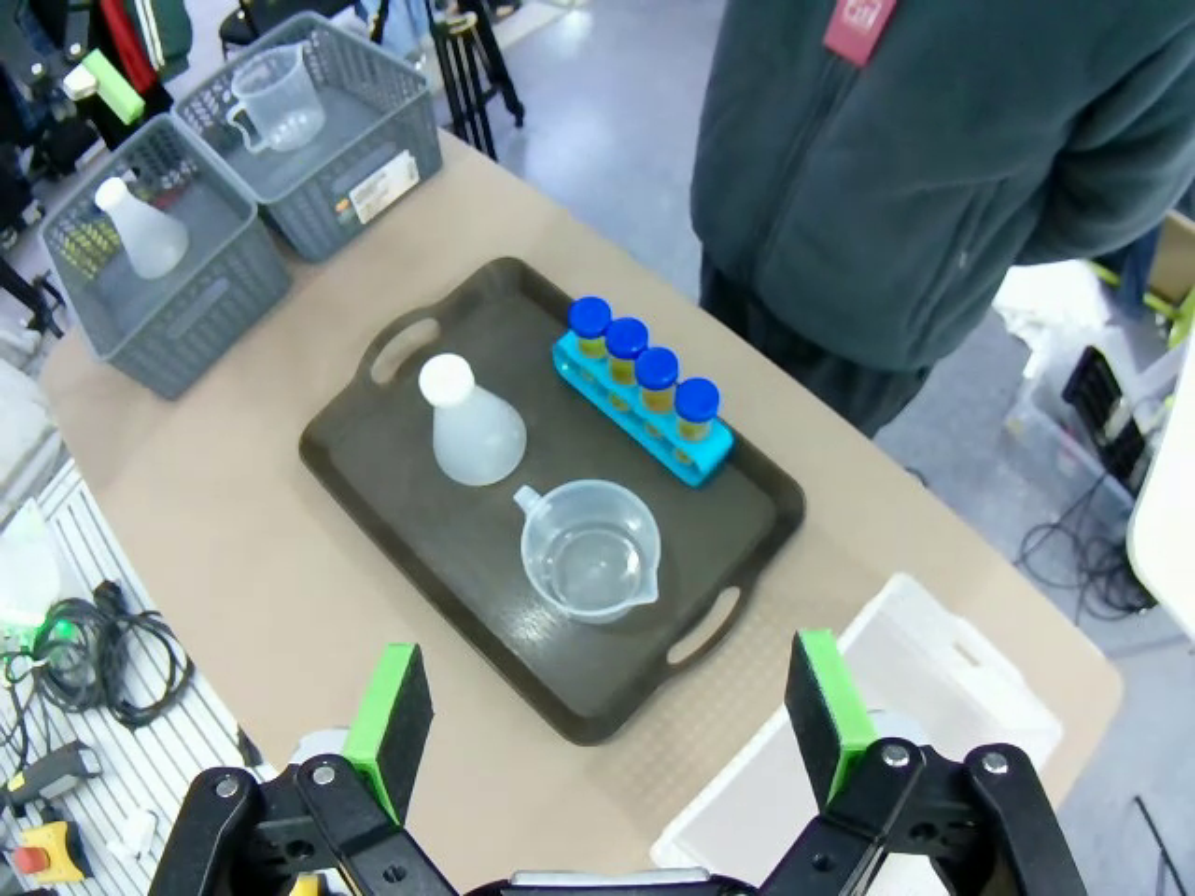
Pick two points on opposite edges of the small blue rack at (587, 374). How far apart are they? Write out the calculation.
Physical size: about 17.4 cm
Edge pixels: (560, 338), (717, 464)
Size in pixels = sqrt((717 - 560)^2 + (464 - 338)^2) = 201 px
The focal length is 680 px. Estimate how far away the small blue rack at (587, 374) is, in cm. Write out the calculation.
Distance from the camera = focal length * physical size / size in pixels = 680 * 17.4 / 201 = 58.9 cm
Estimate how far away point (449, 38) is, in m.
1.203
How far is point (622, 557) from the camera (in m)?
0.571
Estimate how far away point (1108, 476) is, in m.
1.342
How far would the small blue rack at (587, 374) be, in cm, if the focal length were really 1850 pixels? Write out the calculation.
Distance from the camera = focal length * physical size / size in pixels = 1850 * 17.4 / 201 = 160.1 cm
